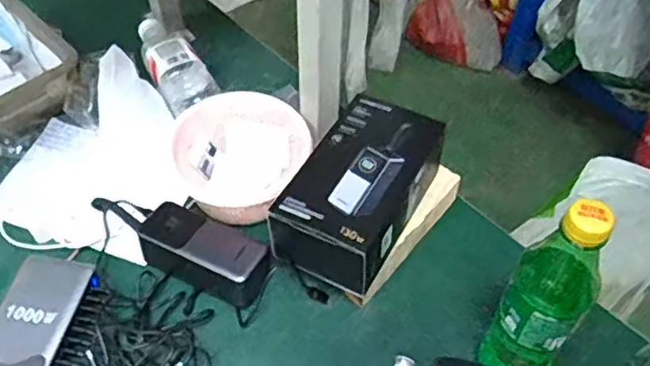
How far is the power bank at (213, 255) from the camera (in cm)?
64.1
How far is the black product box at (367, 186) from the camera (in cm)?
62.7
